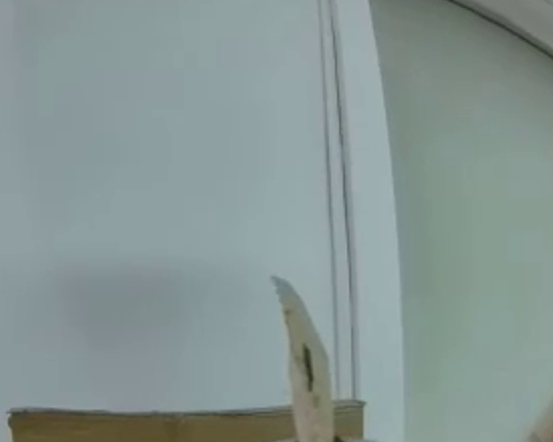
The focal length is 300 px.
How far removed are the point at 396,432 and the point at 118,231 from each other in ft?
2.005

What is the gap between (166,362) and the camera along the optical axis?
0.447m

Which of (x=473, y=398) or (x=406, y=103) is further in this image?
(x=406, y=103)

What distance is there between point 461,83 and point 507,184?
41.9 centimetres

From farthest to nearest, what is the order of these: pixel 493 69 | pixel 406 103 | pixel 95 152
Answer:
1. pixel 493 69
2. pixel 406 103
3. pixel 95 152

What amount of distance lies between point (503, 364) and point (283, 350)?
0.754 meters

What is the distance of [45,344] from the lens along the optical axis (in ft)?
1.392

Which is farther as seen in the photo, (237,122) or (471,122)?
(471,122)

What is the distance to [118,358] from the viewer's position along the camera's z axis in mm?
437

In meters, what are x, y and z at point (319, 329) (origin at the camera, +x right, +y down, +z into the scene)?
(0.074, 0.189, 0.501)

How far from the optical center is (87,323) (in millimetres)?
447

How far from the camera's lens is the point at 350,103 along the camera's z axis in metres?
0.633

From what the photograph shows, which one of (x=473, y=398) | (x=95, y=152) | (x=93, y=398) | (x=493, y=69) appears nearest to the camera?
(x=93, y=398)

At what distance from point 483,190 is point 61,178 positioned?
43.98 inches

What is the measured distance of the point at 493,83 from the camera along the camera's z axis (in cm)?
107.9

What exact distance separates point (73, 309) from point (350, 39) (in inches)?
31.68

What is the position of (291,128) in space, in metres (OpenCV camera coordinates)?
(0.028, -0.188, 0.622)

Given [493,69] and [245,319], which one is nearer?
[245,319]

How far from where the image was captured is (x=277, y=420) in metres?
0.410

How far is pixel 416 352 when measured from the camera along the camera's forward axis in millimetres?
673

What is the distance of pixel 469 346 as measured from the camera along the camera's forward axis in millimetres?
705

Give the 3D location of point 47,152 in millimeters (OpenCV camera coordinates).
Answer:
(-427, -145, 523)

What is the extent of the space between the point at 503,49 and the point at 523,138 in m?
0.540
